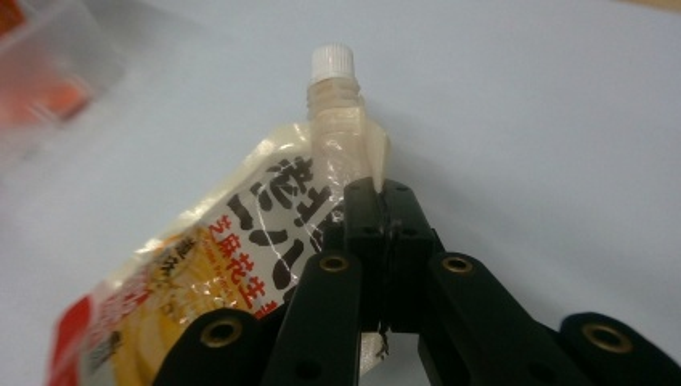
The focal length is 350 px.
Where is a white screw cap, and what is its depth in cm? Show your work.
Position in the image: (331, 57)
Opposite edges: (311, 64), (351, 59)
Apparent size = √((351 - 311)² + (64 - 59)²) = 40 px
True size ≈ 1.5 cm
Depth = focal length × true size / apparent size = 350 × 1.5 / 40 = 13.1 cm
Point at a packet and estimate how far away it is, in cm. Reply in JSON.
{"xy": [225, 259], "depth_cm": 10.5}
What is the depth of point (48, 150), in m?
0.197
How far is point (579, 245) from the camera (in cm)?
13.8
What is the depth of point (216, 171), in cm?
17.7
